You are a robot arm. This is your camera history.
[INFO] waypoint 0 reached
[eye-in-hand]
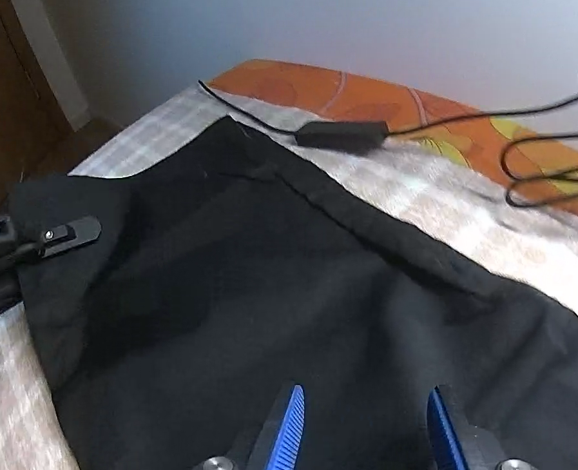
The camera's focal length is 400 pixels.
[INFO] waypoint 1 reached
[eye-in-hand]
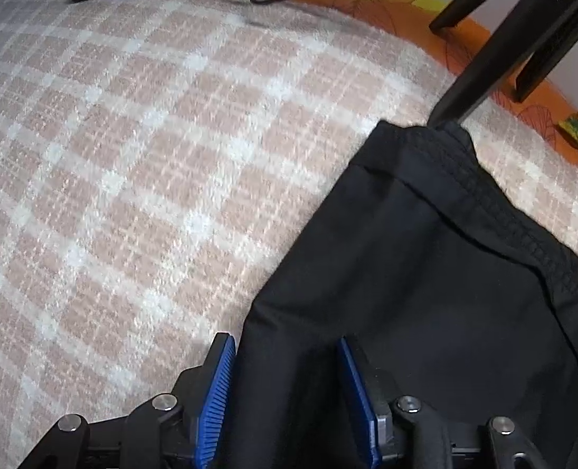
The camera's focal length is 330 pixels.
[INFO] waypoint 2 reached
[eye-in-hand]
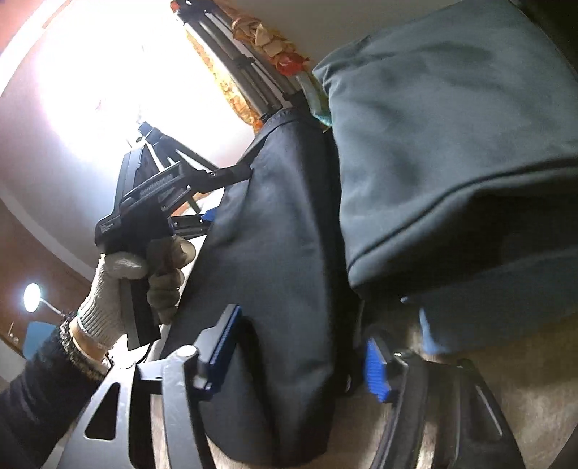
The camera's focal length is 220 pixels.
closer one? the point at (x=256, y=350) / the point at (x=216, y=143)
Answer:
The point at (x=256, y=350).
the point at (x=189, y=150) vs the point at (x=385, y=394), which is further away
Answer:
The point at (x=189, y=150).
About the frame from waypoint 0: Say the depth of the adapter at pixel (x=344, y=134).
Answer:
26.1 cm.
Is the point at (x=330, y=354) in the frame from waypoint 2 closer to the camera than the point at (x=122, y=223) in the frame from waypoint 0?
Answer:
Yes.
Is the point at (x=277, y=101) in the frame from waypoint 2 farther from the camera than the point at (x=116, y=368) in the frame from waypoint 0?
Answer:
Yes.
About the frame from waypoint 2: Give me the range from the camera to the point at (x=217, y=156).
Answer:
39.2 cm.
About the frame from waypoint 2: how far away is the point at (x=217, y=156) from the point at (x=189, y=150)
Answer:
5.9 cm.
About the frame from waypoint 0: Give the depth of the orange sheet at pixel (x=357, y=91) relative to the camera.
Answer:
33.4 cm.
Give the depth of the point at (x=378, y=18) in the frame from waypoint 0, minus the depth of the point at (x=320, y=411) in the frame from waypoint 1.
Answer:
19.4 cm.
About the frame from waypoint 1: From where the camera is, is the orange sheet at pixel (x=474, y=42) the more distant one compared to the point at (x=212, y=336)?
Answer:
Yes.
